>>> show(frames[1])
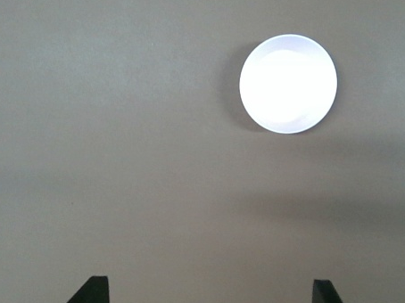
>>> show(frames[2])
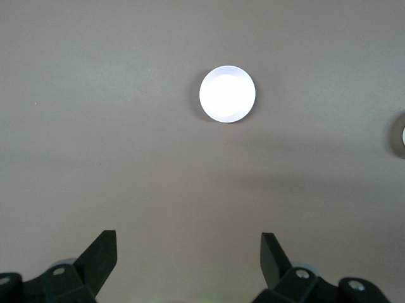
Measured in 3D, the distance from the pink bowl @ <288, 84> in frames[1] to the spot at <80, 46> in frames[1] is 28.6 cm.
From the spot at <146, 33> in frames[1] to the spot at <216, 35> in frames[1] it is 9.4 cm.
